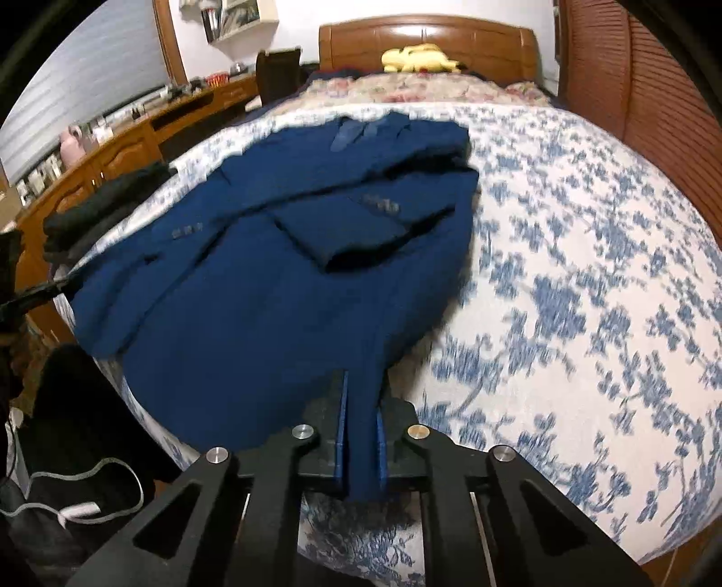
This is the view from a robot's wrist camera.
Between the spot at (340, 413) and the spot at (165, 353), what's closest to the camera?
the spot at (340, 413)
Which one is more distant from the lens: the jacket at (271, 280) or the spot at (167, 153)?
the spot at (167, 153)
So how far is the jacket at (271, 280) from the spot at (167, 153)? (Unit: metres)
1.501 m
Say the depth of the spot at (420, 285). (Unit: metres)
0.149 m
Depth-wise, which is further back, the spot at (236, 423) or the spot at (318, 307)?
the spot at (318, 307)
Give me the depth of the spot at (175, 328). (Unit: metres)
0.160 m
